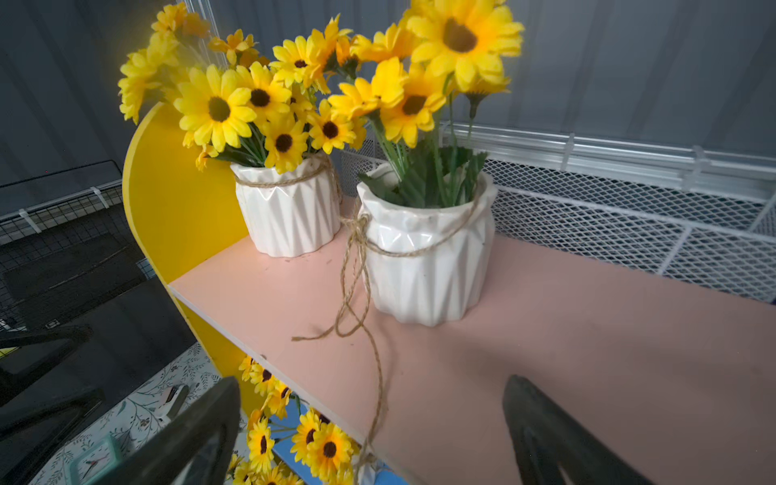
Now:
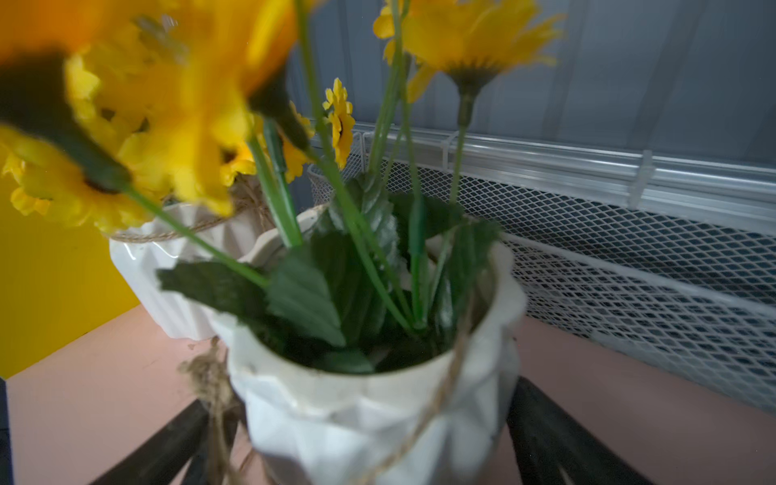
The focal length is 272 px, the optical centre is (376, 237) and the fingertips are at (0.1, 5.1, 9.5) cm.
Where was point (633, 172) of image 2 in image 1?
[562, 147]
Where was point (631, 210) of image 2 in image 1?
[562, 172]
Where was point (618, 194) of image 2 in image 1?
[554, 162]
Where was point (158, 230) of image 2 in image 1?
[283, 179]
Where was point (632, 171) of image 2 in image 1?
[562, 146]
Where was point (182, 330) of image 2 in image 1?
[283, 249]
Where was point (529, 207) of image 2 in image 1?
[504, 172]
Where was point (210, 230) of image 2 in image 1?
[309, 180]
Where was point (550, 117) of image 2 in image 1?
[512, 112]
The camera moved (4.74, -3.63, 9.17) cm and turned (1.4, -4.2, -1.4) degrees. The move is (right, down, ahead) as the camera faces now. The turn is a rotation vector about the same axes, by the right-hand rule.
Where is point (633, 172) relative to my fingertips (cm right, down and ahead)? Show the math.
Same point in image 1: (562, 147)
Lens distortion: small
Without the rotation = (562, 147) rotated by (-1.4, 4.2, 1.4) degrees = (593, 155)
Shift in x = 593 − 633 = -40 px
Pixels from centre = 593 − 376 = 217 px
Depth = (focal length × move right − pixels from centre × move ahead) ÷ shift = (272 × 4.74 − 217 × 9.17) ÷ (-40) = (1289.28 − 1989.89) ÷ (-40) = -700.61 ÷ (-40) = 17.5 cm
Right of the camera ≈ 16.6 cm
Down from the camera ≈ -3.9 cm
From the fingertips = (right, down, depth) − fingertips = (16.6, -3.9, 17.5) − (0.1, 5.1, 9.5) = (16.5, -9.0, 8.0) cm
Would the fingertips close on that exact spot? no
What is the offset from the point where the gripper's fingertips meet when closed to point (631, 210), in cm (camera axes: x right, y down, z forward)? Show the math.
Same point in image 1: (562, 172)
Lens distortion: small
Without the rotation = (562, 172) rotated by (-1.4, 4.2, 1.4) degrees = (593, 181)
Shift in x = 593 − 631 = -38 px
Pixels from centre = 593 − 376 = 217 px
Depth = (focal length × move right − pixels from centre × move ahead) ÷ shift = (272 × 4.74 − 217 × 9.17) ÷ (-38) = (1289.28 − 1989.89) ÷ (-38) = -700.61 ÷ (-38) = 18.4 cm
Right of the camera = (x − centre x) × depth ÷ focal length = (631 − 376) × 18.4 ÷ 272 = 17.2 cm
Down from the camera = (y − centre y) × depth ÷ focal length = (210 − 237) × 18.4 ÷ 272 = -1.8 cm
From the fingertips = (right, down, depth) − fingertips = (17.2, -1.8, 18.4) − (0.1, 5.1, 9.5) = (17.1, -6.9, 8.9) cm
Would the fingertips close on that exact spot? no
